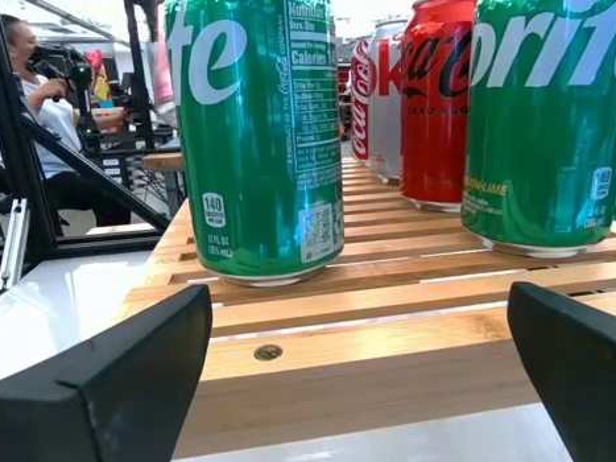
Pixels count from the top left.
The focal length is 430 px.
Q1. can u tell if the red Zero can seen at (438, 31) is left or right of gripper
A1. right

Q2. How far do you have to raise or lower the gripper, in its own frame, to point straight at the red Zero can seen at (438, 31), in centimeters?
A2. 8.1 cm up

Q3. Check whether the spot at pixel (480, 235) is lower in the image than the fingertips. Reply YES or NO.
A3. NO

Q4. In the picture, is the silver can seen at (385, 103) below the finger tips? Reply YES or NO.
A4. NO

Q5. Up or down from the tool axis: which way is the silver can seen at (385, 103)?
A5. up

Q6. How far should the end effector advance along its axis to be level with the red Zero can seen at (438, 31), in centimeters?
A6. 16.7 cm

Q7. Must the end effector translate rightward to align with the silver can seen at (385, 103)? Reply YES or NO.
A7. YES

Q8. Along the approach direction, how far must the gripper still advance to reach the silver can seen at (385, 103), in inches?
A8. 10.3 in

